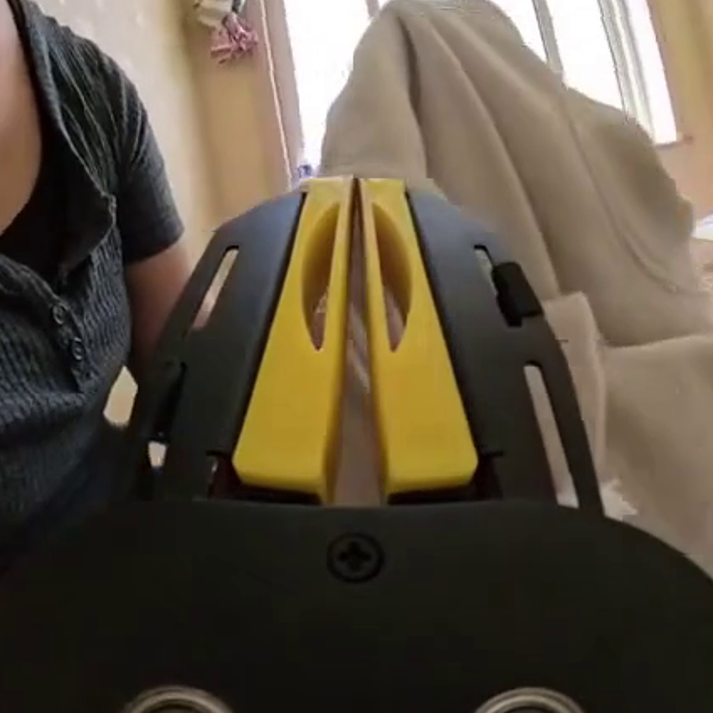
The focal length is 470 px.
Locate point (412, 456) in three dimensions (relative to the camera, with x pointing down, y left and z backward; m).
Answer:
(0.015, -0.008, -0.070)

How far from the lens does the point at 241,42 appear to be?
2279 mm

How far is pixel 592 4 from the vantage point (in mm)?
2084

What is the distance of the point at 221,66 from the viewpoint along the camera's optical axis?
2.369 m

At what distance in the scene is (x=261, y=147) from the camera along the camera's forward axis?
2569 mm

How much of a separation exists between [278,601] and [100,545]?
0.074 feet

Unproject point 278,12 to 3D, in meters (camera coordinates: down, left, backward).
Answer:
(-2.003, 0.490, -2.273)

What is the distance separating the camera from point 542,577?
0.053 meters

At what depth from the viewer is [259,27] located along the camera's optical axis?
7.428 ft

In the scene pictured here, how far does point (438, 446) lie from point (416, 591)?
2.3 cm

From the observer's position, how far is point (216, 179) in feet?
8.660

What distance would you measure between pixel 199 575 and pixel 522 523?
0.038 meters

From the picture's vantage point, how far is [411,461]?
0.070 m

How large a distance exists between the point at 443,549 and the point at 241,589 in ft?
0.077

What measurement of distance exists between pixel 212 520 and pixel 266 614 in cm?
1.3

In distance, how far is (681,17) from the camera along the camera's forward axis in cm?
182.8

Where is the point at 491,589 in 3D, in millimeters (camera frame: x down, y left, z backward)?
(28, -15, -53)
